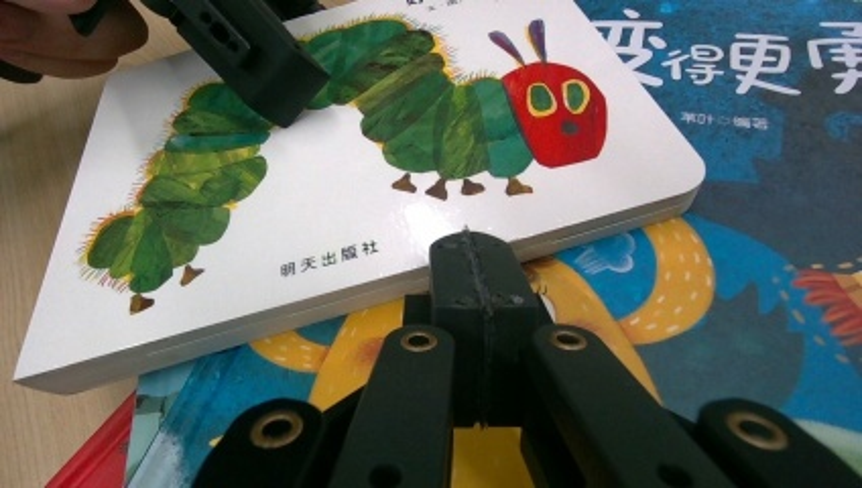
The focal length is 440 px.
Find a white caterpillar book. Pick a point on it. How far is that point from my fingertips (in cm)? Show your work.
Where the fingertips would meet: at (465, 269), depth ≈ 11.2 cm
White caterpillar book: at (249, 228), depth ≈ 10.9 cm
Forward = object depth - fingertip depth = 10.9 - 11.2 = -0.3 cm
Right of the fingertips ≈ -5.3 cm
Down from the fingertips ≈ -1.0 cm
Straight-line distance = sqrt(forward^2 + right^2 + down^2) = sqrt((-0.3)^2 + (-5.3)^2 + (-1.0)^2) = 5.4 cm
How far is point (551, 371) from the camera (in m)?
0.061
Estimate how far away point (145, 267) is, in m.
0.107
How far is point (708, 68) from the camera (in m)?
0.141
